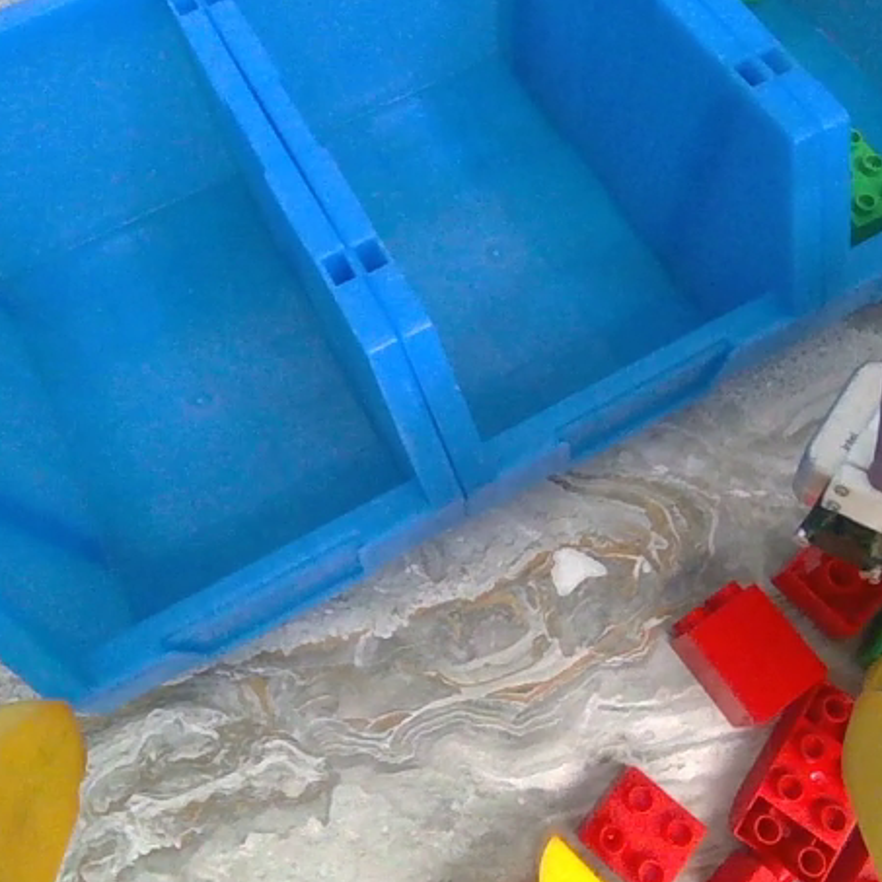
[INFO] less depth (the bright blue three-compartment plastic tray at pixel (232,285) vs the red lego at pixel (639,830)): the red lego
[INFO] required jaw opening for the red lego at pixel (639,830): 3.3 centimeters
[INFO] the green brick at pixel (881,193) distance from viewpoint: 33.8 centimeters
